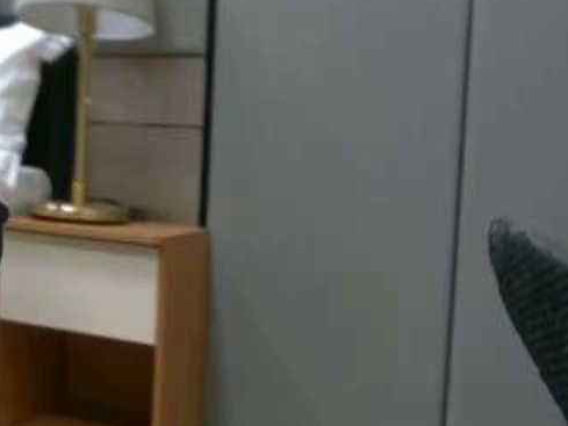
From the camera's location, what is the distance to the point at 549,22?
46.73 inches

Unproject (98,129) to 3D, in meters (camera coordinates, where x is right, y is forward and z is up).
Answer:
(-0.467, 1.380, 0.157)

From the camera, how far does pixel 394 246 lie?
1254 millimetres

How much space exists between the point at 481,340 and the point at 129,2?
898 millimetres

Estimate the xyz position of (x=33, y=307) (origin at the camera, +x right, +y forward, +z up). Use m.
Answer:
(-0.507, 1.083, -0.143)

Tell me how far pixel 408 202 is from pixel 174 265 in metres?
0.503

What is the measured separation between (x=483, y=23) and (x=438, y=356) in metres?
0.519

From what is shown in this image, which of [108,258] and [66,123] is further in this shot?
[66,123]

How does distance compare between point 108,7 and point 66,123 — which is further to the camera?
point 66,123

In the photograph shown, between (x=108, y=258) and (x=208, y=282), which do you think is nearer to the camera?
(x=108, y=258)

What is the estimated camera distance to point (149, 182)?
1.357 m

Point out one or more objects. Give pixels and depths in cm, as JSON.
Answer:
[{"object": "wooden nightstand", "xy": [99, 360], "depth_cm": 137.6}]

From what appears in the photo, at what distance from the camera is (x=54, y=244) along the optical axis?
1.070 m

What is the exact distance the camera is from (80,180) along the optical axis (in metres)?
1.212

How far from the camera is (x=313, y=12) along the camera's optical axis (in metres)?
1.279

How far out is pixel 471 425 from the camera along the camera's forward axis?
4.044 ft

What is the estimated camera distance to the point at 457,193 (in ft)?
4.021

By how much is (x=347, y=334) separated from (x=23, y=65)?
884mm
